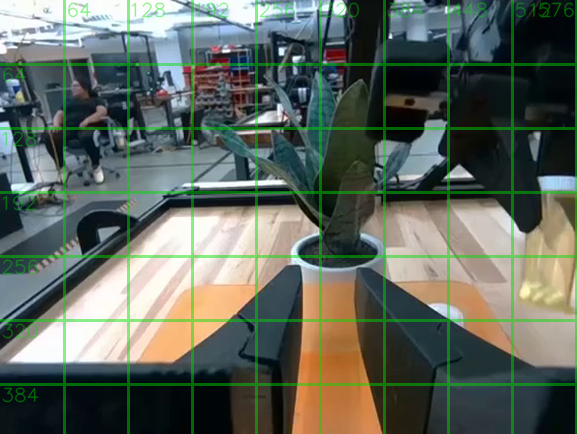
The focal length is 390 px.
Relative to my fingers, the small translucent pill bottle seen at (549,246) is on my right.
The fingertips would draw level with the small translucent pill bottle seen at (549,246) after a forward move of 0.088 m.
